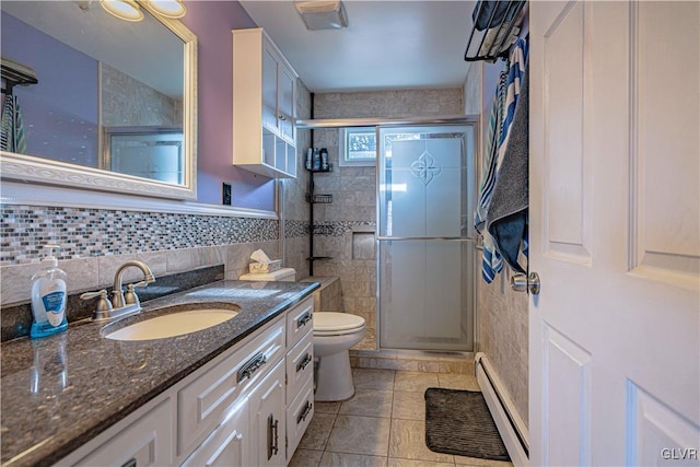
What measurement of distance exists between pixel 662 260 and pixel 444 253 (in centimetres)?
224

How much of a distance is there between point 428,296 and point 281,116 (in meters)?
1.83

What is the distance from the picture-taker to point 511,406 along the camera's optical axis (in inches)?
66.0

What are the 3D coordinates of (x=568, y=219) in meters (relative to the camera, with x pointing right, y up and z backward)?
(0.54, 0.04, -0.81)

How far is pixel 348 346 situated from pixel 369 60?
7.68 ft

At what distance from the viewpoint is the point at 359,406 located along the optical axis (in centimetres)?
211

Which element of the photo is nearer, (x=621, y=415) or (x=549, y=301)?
(x=621, y=415)

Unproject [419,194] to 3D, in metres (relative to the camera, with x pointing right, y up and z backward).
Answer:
(0.58, 0.33, -2.73)

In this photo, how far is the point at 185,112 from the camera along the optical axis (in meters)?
1.53

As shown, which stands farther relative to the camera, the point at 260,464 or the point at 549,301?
the point at 260,464

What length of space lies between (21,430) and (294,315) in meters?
0.99

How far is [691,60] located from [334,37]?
2.43 metres

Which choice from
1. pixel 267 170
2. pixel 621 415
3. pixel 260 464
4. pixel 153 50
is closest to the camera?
pixel 621 415

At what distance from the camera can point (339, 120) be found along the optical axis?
2.79m

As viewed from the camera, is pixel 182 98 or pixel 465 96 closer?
pixel 182 98

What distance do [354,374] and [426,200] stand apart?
1.51 meters

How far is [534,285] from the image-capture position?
0.99 meters

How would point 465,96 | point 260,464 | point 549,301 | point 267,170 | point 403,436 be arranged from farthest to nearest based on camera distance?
1. point 465,96
2. point 267,170
3. point 403,436
4. point 260,464
5. point 549,301

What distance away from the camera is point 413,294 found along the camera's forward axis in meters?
2.79

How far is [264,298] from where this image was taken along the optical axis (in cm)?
134

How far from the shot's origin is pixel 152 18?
4.45 ft

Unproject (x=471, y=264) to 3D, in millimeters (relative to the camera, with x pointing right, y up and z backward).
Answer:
(1006, -253, -2703)

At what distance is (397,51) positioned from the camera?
2.68 meters
